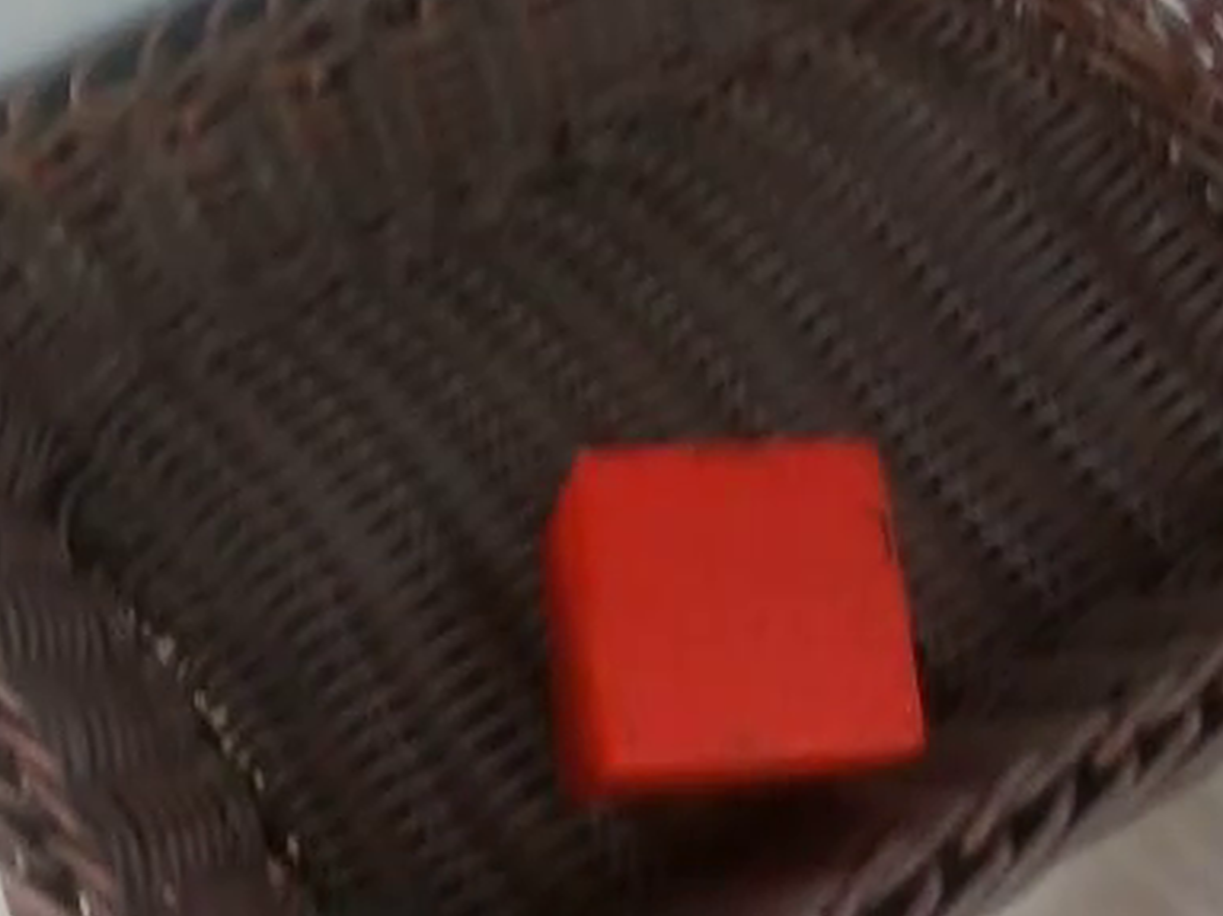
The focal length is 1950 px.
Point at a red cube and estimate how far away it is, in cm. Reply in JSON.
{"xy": [729, 614], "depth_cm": 28.7}
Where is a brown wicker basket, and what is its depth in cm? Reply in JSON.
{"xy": [969, 81], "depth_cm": 38.2}
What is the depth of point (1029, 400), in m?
0.359
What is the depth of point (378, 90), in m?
0.339
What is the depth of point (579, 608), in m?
0.289
